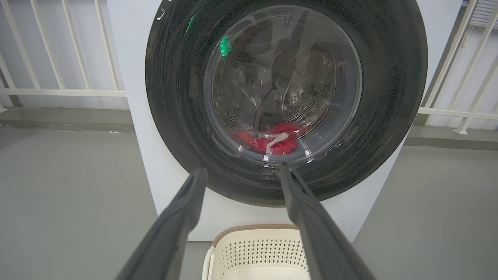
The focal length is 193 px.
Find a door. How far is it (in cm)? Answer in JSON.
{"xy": [389, 97], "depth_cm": 31.9}
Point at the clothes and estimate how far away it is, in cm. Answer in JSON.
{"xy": [272, 143], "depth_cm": 44.7}
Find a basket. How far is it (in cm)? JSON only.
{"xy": [252, 230], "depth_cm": 47.2}
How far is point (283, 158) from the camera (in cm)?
43.4
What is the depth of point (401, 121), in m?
0.328
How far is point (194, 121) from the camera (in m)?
0.361
